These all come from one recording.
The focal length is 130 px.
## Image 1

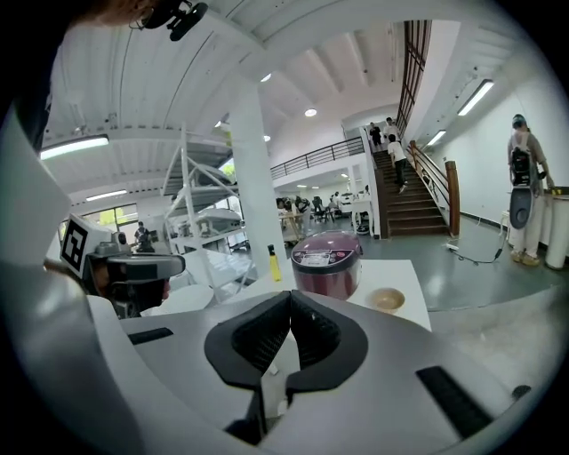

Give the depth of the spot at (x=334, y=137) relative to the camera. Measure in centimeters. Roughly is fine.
594 centimetres

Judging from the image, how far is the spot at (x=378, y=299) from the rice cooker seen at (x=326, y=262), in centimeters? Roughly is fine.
24 centimetres

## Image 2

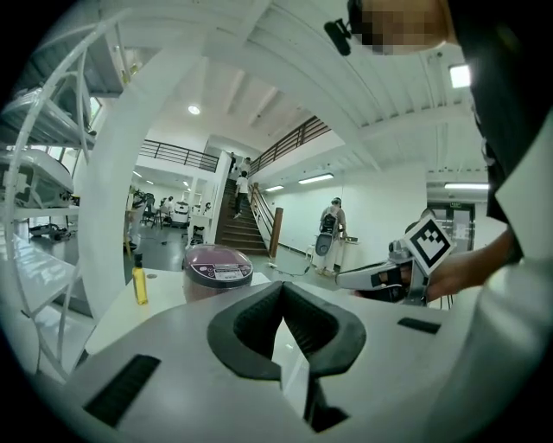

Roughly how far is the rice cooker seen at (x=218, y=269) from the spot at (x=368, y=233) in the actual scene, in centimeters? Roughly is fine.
305 centimetres

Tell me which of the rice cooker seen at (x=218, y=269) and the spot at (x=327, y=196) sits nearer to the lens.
the rice cooker seen at (x=218, y=269)

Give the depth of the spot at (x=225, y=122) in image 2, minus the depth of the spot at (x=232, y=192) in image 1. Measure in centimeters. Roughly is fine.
468 centimetres

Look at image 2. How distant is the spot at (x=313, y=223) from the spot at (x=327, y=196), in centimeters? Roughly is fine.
91 centimetres

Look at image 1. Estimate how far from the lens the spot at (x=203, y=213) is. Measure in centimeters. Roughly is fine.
106 centimetres

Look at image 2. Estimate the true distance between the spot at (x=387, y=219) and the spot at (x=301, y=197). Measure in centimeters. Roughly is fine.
281 centimetres

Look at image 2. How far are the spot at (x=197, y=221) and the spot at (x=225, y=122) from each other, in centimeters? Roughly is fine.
643 centimetres

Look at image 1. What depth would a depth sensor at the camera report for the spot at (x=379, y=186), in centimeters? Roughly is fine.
210 centimetres

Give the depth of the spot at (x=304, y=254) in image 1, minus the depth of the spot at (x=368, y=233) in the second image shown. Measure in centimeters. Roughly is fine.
-209 centimetres

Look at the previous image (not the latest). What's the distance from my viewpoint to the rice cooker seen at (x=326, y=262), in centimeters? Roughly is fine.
38 centimetres

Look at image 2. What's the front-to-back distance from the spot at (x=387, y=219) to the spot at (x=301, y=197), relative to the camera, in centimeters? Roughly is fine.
228 centimetres

